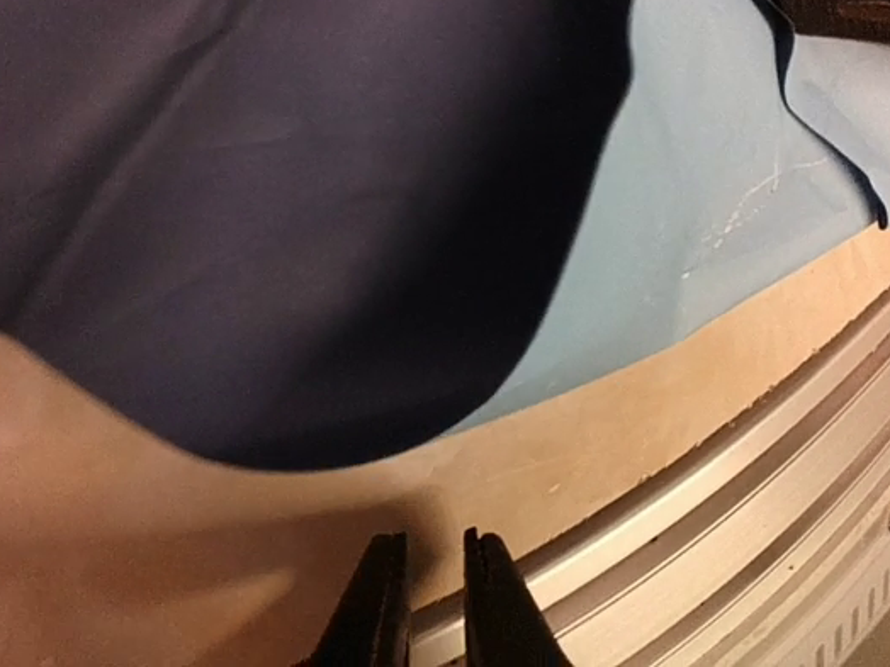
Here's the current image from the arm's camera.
Which side of the metal rail at pixel <766, 498> is its far side from the gripper, left or right, as the camera sees it?
A: right
B: left
A
Would turning the camera to the right make the dark paper at pixel <259, 158> drift toward the edge of the frame?
A: no
B: yes
B
Relative to the gripper in the camera image, which side does the metal rail at pixel <766, 498> occupy, right or left?
A: right
B: left
A
